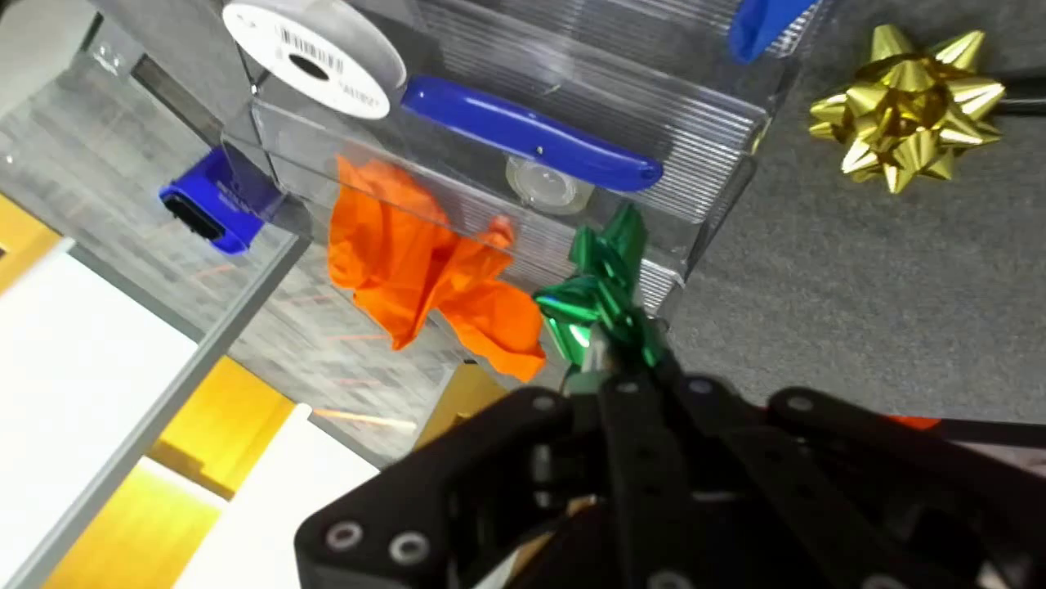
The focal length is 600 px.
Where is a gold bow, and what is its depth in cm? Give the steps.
Position in the image: (905, 115)
Endpoints: (871, 52), (957, 155)
Apparent size = √((957 - 871)² + (155 - 52)²) = 134 px
Physical size ≈ 5.8 cm
Depth = focal length × physical size / apparent size = 600 × 5.8 / 134 = 26.0 cm
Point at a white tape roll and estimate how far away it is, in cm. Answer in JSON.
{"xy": [314, 42], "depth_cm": 25.9}
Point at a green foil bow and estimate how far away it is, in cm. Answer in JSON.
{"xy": [586, 301], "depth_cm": 16.5}
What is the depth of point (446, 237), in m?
0.324
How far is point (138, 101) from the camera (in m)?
2.337
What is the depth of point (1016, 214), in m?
0.274
